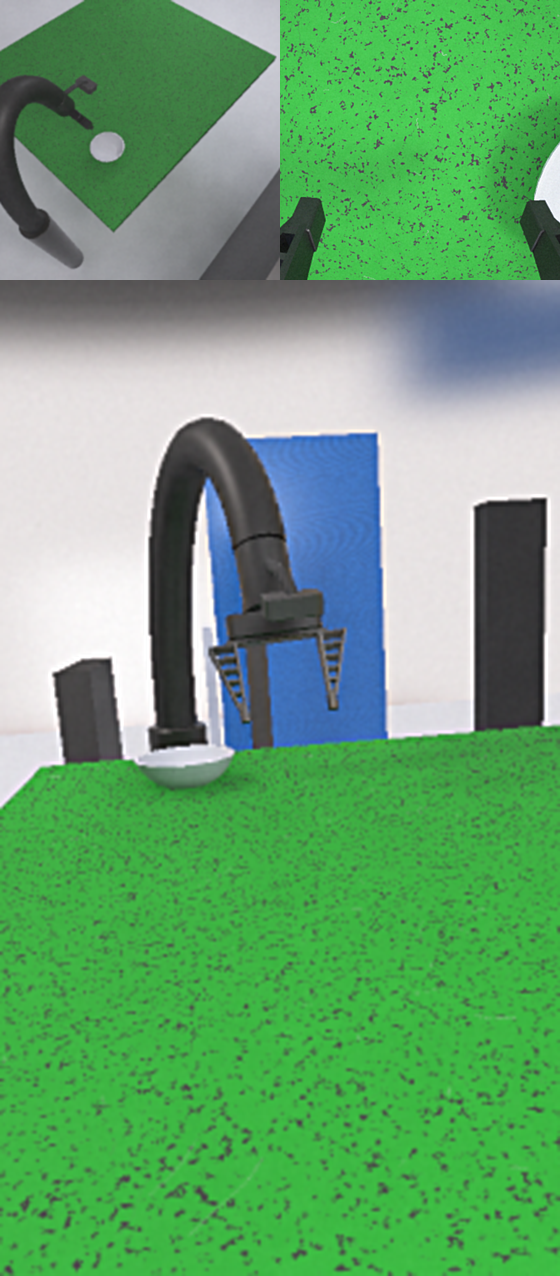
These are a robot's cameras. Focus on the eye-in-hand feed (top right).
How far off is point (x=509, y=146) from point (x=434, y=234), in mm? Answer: Somewhere around 84mm.
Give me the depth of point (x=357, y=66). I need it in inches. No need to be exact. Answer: Approximately 7in.
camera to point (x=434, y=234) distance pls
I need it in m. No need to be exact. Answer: About 0.19m from the camera.
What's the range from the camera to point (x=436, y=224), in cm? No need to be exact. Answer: It's 19cm away.
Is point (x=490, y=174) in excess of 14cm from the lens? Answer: Yep.
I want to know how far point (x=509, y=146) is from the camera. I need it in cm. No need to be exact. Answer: 18cm or so.
